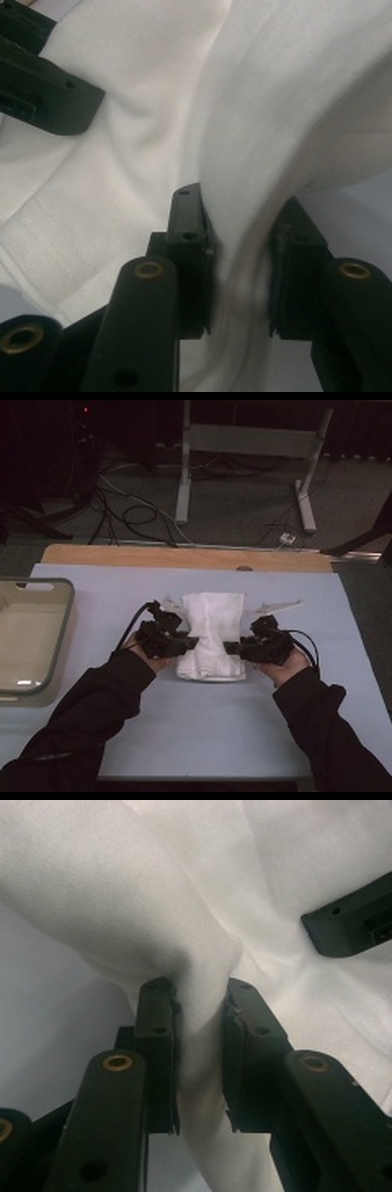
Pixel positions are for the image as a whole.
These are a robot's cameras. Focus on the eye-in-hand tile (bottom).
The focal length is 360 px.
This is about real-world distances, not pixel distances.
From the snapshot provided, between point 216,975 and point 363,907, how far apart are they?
5.0 cm

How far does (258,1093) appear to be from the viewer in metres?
0.076

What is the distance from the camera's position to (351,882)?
0.388ft

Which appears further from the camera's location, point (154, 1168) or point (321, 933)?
point (154, 1168)

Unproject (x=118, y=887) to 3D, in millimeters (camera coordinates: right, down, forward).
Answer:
(-19, -27, 86)

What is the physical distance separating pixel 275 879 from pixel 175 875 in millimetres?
38

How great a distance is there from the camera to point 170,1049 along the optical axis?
0.249 feet

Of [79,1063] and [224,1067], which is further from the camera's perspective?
[79,1063]

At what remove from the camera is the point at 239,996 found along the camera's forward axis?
9.3 centimetres

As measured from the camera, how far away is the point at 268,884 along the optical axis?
115 mm

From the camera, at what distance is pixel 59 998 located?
0.626 ft

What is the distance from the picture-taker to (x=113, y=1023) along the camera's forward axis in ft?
0.632

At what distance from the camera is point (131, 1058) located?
0.232 feet

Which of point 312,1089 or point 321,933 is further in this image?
point 321,933

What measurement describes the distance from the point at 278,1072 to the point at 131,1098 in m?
0.030

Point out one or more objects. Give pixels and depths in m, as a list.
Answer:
- cloth (159, 890): 0.089 m

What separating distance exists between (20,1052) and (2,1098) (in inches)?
0.93

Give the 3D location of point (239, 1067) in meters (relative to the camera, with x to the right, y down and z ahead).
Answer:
(0.009, 0.016, 0.079)
